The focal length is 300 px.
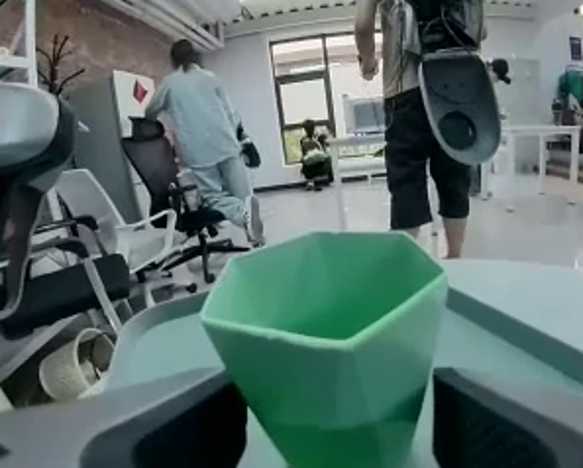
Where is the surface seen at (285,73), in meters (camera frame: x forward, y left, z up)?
(4.502, 0.144, 2.621)

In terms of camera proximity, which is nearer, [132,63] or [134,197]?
[134,197]

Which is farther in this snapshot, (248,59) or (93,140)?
(248,59)

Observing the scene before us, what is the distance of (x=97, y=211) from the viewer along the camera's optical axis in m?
1.376

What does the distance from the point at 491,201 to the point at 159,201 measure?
118.87 inches

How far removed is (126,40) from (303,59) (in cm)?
270.6

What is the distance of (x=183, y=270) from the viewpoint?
217.3 cm

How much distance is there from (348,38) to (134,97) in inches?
144.93

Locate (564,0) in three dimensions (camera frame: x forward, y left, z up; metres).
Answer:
(2.690, -4.177, 3.707)

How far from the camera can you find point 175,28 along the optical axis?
3336mm

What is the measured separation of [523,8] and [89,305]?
255.53 inches

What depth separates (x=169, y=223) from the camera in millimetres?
1643

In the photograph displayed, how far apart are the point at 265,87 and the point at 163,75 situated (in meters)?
1.682

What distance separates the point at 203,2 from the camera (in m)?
3.350

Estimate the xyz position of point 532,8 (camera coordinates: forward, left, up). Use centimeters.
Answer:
(324.7, -399.0, 386.4)

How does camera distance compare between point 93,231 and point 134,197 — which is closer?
point 93,231

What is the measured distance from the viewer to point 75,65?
6.894 feet

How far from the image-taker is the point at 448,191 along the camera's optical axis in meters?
1.195

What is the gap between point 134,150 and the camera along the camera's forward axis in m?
1.785

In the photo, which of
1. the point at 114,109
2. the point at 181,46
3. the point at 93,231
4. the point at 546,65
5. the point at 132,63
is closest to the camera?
the point at 93,231

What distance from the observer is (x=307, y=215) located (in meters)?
3.207

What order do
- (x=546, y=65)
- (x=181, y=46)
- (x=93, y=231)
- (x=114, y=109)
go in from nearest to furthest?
1. (x=93, y=231)
2. (x=181, y=46)
3. (x=114, y=109)
4. (x=546, y=65)

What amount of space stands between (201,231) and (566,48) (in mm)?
6417
